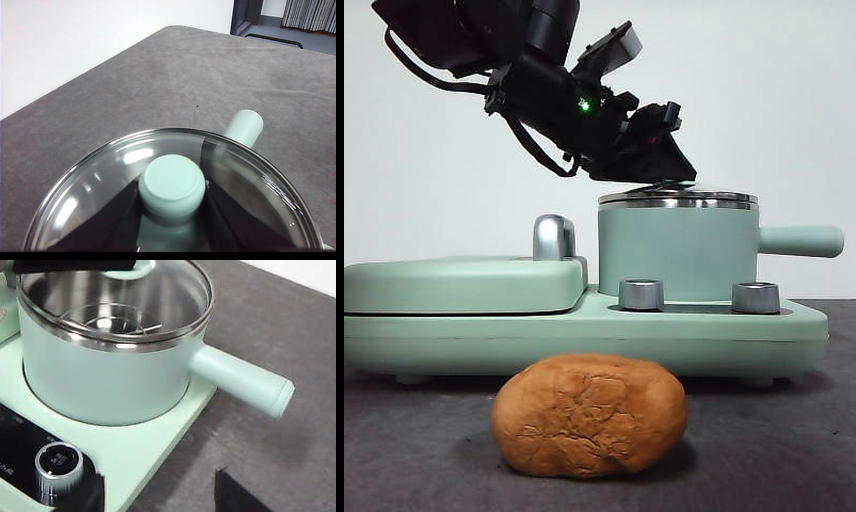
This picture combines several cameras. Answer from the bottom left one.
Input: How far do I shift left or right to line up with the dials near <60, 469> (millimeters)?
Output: 68 millimeters left
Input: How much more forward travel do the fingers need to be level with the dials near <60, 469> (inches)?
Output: ~6.1 inches
